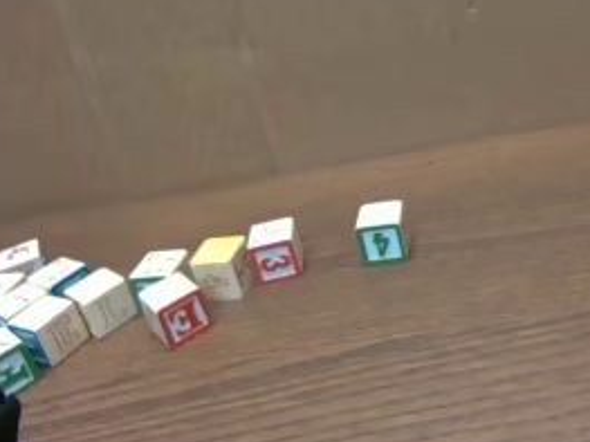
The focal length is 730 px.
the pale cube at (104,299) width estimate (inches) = 1.3
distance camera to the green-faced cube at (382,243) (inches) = 18.8
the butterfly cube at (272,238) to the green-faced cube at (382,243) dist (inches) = 2.9
